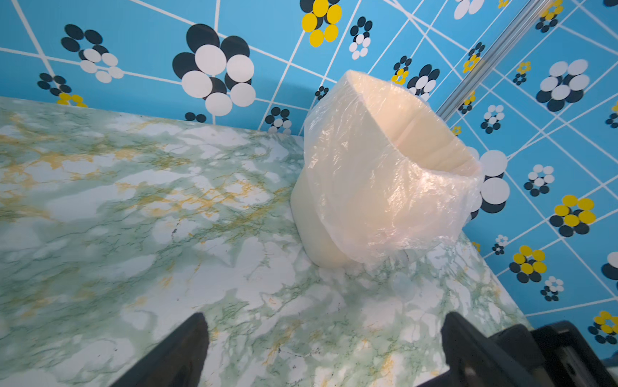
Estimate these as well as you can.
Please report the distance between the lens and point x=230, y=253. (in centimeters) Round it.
40 cm.

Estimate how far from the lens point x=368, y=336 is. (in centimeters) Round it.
41 cm.

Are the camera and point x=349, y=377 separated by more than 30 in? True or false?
False.

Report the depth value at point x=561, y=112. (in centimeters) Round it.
59 cm.

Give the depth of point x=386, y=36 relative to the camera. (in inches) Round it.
22 in.

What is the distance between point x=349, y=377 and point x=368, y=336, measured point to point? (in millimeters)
72 mm.

